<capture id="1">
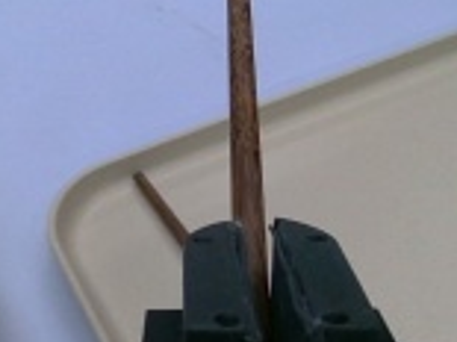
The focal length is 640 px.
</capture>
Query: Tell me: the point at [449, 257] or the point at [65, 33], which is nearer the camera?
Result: point at [449, 257]
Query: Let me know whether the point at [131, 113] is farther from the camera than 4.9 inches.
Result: Yes.
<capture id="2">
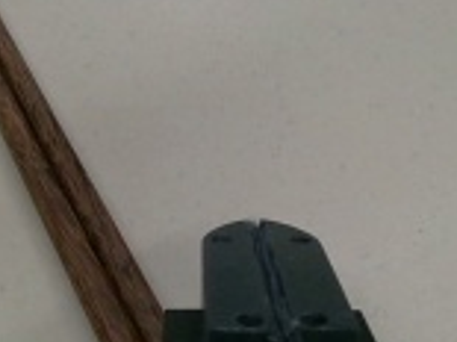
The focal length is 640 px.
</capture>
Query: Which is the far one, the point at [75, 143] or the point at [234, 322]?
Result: point at [75, 143]
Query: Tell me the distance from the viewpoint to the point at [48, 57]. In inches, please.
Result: 5.9
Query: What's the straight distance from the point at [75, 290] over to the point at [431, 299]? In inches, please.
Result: 2.6
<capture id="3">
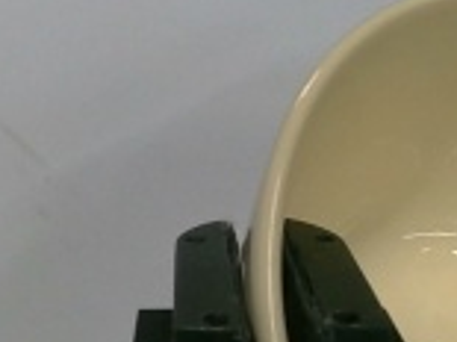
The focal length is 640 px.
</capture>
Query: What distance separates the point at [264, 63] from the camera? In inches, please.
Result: 8.4
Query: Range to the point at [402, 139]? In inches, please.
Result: 5.7
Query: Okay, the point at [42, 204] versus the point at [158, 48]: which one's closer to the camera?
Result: point at [42, 204]
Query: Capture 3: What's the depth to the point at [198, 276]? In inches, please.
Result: 3.5
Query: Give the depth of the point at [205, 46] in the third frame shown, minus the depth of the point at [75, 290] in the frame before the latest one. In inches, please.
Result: 3.9
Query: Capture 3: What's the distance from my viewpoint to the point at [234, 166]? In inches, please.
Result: 7.3
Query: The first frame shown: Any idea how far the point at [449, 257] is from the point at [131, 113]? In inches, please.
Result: 6.0
